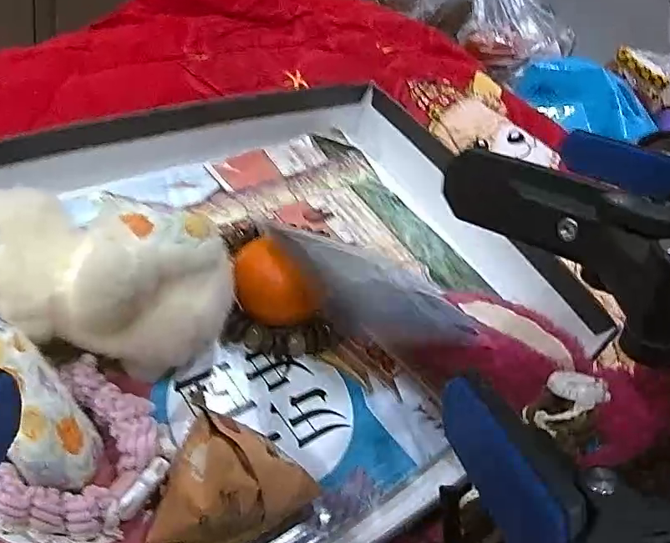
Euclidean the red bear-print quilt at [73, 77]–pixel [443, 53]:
344 mm
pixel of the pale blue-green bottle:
not in the image
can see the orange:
yes
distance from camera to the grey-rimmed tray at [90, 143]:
217 mm
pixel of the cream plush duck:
[73, 268]
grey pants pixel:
not visible
